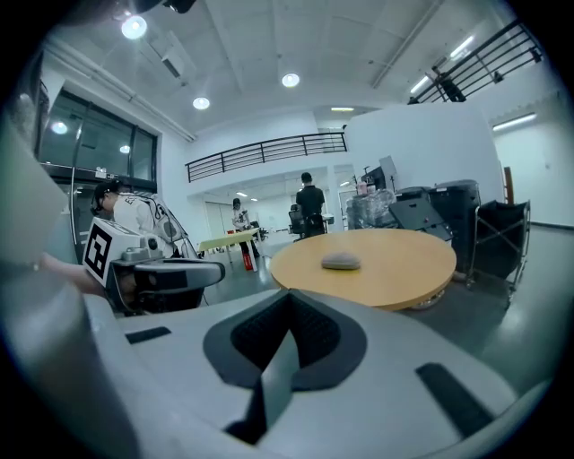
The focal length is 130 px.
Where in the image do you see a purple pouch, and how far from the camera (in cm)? There isn't a purple pouch in this view.
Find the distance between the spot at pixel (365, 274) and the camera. Somewhere near 43 cm.
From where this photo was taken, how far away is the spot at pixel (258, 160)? The spot at pixel (258, 160) sits about 440 cm away.
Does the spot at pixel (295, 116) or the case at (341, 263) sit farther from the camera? The more distant is the spot at pixel (295, 116).
